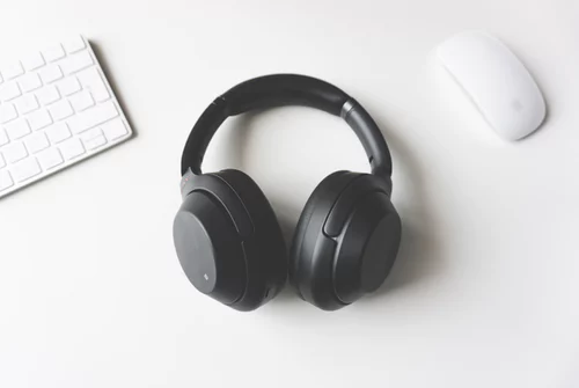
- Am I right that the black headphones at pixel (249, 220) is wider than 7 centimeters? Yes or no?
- yes
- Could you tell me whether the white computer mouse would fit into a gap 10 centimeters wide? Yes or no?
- yes
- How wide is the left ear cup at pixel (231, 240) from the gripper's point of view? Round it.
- 8 centimeters
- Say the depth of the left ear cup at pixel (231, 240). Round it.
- 63 centimeters
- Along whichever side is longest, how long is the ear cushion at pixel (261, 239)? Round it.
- 10 centimeters
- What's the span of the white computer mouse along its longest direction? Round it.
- 10 centimeters
